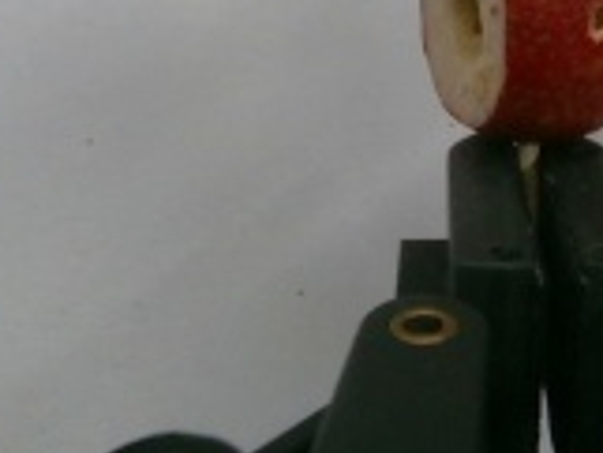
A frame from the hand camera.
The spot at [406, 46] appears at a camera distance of one hundred sixty-seven millimetres.
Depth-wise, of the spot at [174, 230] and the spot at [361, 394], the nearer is the spot at [361, 394].
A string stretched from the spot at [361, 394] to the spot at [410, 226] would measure eighty-five millimetres.
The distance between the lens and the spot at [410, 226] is one hundred forty-seven millimetres.
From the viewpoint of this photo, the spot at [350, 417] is sixty-three millimetres away.
